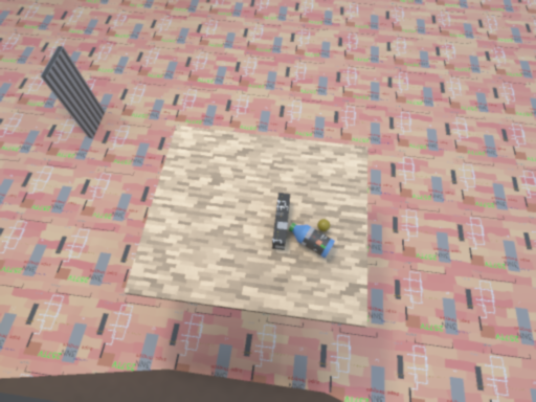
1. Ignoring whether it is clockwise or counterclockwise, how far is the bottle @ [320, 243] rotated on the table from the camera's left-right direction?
33°
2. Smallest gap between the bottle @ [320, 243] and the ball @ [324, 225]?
1.4 centimetres
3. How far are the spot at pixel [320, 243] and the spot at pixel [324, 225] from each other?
7.4 centimetres
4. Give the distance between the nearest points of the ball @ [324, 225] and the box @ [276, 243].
9.9 centimetres
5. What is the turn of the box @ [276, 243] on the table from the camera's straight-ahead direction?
6°
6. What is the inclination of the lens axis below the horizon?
64°
